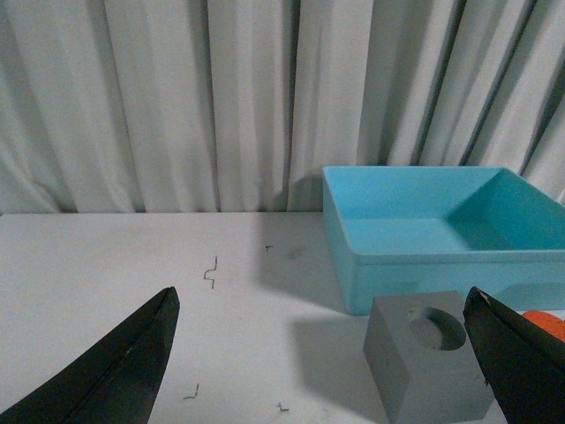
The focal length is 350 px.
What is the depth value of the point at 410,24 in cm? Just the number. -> 48.6
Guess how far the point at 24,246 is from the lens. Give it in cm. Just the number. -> 54.3
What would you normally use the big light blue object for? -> It is normally used for holding or storing things.
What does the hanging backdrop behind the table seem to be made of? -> Fabric
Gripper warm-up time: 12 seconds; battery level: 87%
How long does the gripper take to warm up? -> 12 seconds
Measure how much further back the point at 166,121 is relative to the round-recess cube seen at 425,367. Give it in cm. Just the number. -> 24.9
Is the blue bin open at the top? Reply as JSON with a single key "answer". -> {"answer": "yes"}
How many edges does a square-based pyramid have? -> Eight edges
